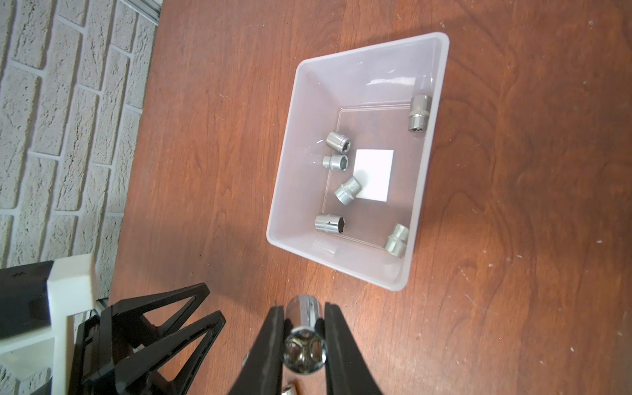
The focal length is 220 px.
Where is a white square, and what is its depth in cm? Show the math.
Location: (374, 161)
Endpoints: (353, 171), (390, 176)
Size in pixels = √((390 − 353)² + (176 − 171)²) = 37 px
Real size ≈ 3.5 cm
Distance from the camera = focal length × real size ÷ size in pixels = 220 × 3.5 ÷ 37 = 20.8 cm
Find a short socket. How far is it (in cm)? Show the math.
Location: (350, 188)
Endpoints: (338, 199), (358, 181)
Size in pixels = √((358 − 338)² + (199 − 181)²) = 27 px
Real size ≈ 2.4 cm
Distance from the camera = focal length × real size ÷ size in pixels = 220 × 2.4 ÷ 27 = 19.6 cm
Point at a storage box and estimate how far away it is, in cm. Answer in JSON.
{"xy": [354, 91], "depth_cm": 20.7}
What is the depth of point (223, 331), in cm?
31.0
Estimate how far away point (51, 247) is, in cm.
51.2
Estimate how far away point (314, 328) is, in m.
0.08
